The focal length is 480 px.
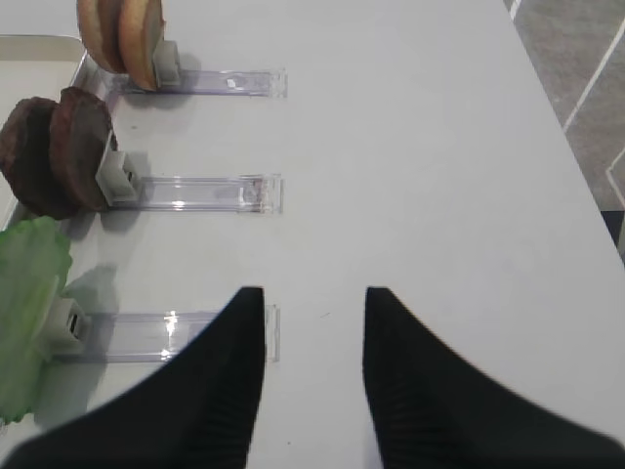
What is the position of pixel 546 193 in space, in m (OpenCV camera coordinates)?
(0.200, -0.022, 0.415)

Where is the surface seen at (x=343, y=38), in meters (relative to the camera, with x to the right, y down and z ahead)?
(0.031, -0.202, 0.534)

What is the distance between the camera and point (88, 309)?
12.48 inches

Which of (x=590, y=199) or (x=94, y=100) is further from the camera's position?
(x=590, y=199)

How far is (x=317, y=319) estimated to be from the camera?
1.059 ft

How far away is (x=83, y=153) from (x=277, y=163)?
15.4cm

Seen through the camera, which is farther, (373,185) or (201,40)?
(201,40)

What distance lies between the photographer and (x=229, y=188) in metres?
0.39

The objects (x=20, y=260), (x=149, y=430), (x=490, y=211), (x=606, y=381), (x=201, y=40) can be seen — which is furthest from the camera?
(x=201, y=40)

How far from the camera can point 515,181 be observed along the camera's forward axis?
0.42m

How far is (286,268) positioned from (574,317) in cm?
20.9

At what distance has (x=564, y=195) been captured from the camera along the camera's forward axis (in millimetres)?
415

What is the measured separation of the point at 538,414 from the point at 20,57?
21.21 inches

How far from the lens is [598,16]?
2.07m

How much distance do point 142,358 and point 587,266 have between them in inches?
13.01

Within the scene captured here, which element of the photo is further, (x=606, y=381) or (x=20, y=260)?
(x=606, y=381)

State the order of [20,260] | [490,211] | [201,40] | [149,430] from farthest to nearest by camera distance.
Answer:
[201,40] → [490,211] → [20,260] → [149,430]

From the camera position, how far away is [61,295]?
28.4cm

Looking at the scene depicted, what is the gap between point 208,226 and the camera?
366 millimetres

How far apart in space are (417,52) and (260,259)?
319 mm

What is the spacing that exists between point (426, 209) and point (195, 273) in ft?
0.62

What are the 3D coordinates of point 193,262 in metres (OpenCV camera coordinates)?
(-0.088, 0.031, 0.345)

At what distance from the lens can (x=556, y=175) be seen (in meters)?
0.43
